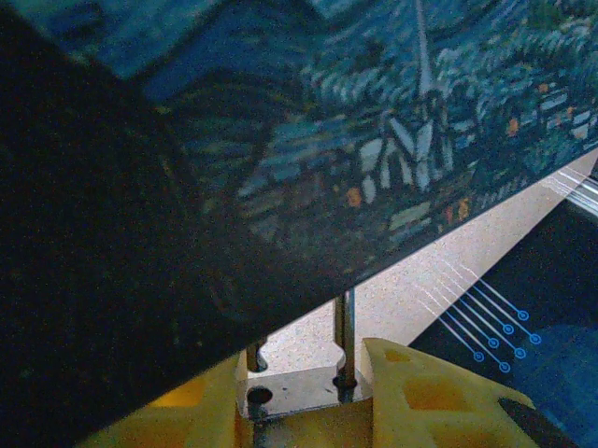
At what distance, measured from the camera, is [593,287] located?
635 millimetres

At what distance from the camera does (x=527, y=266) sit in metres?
0.691

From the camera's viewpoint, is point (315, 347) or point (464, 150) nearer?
point (464, 150)

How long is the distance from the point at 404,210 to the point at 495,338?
735 mm

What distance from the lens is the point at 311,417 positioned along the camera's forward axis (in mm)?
73

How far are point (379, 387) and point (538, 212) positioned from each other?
688 millimetres

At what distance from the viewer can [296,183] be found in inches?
1.70

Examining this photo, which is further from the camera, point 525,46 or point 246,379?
point 246,379

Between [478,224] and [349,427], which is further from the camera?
[478,224]

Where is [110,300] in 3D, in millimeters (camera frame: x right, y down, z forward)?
(-20, 8, 38)

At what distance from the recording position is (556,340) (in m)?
0.626

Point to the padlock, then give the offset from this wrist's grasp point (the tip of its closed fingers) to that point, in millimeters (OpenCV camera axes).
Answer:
(291, 391), offset (-3, 3, -13)

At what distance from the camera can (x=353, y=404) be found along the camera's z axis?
76 mm

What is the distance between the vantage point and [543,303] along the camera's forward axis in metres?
0.655

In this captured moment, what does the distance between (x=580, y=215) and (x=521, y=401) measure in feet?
2.625

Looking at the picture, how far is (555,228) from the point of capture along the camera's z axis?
697 mm

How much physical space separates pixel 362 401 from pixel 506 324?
2.335ft

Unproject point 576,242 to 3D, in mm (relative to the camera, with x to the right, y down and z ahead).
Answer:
(519, 35, 673)
